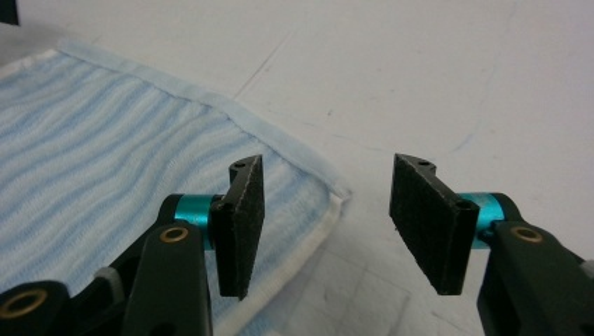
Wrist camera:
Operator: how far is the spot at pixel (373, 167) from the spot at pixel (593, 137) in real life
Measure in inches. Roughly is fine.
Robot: 4 in
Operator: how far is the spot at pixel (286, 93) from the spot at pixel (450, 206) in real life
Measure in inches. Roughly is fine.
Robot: 5 in
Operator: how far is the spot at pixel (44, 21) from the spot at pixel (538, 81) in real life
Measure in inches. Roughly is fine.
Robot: 15 in
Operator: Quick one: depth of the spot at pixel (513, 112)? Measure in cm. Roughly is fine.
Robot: 16 cm
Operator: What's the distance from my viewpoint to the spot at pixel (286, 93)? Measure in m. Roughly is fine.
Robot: 0.19 m
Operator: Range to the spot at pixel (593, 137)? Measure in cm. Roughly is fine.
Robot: 15 cm
